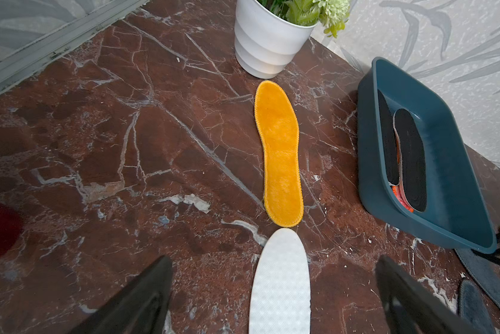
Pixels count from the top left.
Operator: To bring the black foot-shaped insole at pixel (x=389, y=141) within the gripper's grasp, should the gripper travel toward the camera image's left side?
Robot: No.
Operator: Suppose the picture is shown in a mirror. Does the black foot-shaped insole then appear on the right?
Robot: No.
